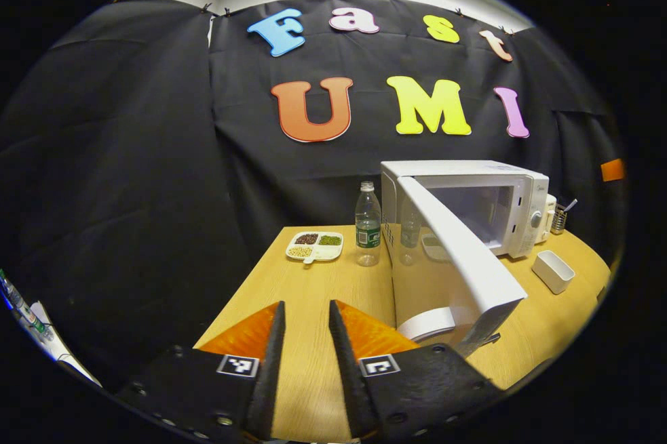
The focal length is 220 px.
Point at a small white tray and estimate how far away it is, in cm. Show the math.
Position in the image: (324, 253)
Opposite edges: (287, 247), (342, 247)
Span in the image = 342 - 287 = 55 px
True span ≈ 14.8 cm
Distance = focal length * true span / span in the image = 220 * 14.8 / 55 = 59.2 cm
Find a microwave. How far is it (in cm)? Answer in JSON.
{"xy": [463, 304], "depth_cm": 9.7}
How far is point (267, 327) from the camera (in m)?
0.099
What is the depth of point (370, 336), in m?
0.087
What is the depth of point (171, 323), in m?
0.565
